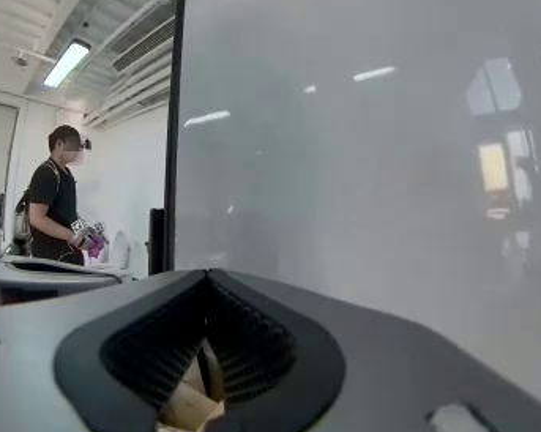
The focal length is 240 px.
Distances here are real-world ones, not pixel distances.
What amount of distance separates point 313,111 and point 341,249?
0.403ft

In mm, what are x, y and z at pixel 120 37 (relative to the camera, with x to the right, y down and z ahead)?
(-1460, -1776, 1628)

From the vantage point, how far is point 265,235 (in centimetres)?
23.7

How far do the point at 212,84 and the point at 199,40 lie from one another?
0.082 meters

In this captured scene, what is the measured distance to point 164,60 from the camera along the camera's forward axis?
6.327ft

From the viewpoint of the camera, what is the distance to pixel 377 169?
0.190 metres

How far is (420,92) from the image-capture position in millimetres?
167

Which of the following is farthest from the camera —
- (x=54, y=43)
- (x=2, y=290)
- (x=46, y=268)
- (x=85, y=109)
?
(x=85, y=109)

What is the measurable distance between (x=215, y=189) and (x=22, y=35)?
3.154 meters

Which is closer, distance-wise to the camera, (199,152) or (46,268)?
(46,268)

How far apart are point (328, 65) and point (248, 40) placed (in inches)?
4.17

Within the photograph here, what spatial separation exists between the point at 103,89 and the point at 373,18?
3946mm

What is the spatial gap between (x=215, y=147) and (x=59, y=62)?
2.770 metres

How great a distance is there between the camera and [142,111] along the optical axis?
2848 mm

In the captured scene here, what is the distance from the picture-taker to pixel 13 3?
736mm

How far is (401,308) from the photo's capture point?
7.44 inches

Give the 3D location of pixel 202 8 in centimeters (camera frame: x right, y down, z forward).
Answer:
(-8.4, -29.6, 25.0)

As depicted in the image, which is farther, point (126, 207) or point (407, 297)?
point (126, 207)

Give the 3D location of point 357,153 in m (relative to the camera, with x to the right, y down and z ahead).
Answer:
(0.073, -0.048, 0.195)

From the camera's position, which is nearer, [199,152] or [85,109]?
[199,152]

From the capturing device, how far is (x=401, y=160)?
181mm

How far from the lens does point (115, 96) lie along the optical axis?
2.509 meters

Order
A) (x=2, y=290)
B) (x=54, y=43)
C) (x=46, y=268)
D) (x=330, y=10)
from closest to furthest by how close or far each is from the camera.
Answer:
(x=2, y=290) → (x=46, y=268) → (x=330, y=10) → (x=54, y=43)
